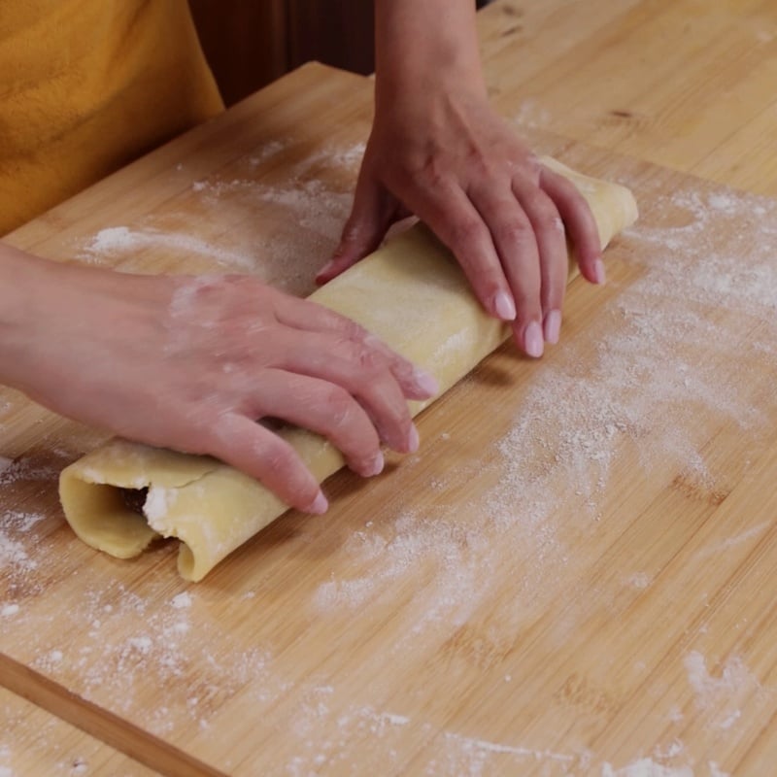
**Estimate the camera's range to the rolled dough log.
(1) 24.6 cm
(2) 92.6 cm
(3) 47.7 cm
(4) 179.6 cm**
2

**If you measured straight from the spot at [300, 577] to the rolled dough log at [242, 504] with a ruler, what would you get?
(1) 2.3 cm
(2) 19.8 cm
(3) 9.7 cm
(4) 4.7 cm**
4

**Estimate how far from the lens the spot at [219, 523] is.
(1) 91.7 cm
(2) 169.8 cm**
1

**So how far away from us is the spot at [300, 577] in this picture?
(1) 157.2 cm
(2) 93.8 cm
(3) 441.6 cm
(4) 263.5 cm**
2

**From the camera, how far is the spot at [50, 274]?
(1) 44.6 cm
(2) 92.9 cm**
2

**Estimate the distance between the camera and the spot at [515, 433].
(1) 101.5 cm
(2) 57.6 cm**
1

